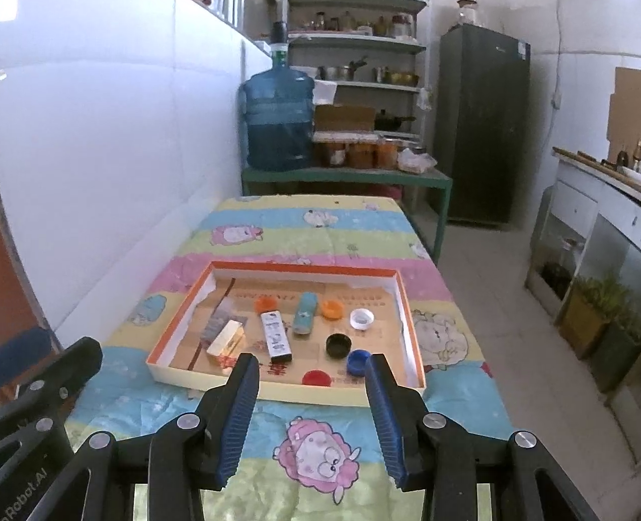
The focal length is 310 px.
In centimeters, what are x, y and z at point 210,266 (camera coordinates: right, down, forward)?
(-17.7, 0.8, 48.0)

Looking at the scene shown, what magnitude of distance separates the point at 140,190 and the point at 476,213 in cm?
222.4

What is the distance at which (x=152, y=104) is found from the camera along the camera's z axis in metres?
0.454

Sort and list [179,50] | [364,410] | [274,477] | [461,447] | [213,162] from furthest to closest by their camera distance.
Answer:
[213,162], [179,50], [364,410], [274,477], [461,447]

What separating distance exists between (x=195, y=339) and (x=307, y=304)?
0.157m

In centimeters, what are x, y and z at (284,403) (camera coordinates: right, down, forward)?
(-3.7, 14.7, 29.4)

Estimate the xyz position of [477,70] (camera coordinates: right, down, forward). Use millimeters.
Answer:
(1039, -1275, 1587)

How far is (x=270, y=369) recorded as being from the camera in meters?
0.334

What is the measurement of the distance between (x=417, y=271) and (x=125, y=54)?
62.1 cm

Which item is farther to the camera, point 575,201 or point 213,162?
point 575,201

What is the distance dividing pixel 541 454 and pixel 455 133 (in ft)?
7.143

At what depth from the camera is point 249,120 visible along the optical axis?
1.082 metres

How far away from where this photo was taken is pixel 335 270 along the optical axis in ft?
1.570

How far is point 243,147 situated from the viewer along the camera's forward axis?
1.122 meters

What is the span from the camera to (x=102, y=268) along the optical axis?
358 millimetres

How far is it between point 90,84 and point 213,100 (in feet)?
1.701

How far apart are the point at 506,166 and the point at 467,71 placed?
0.752 metres

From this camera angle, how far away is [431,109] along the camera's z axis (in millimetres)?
1968

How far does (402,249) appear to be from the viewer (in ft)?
1.976

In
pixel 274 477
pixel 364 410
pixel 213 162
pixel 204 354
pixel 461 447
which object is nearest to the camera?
pixel 461 447

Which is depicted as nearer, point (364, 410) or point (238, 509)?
point (238, 509)

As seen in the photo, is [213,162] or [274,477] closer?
[274,477]

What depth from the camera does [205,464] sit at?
62mm
